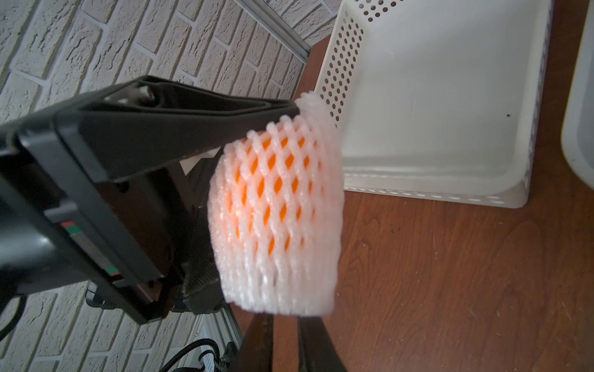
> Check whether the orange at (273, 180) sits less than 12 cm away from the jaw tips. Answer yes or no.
yes
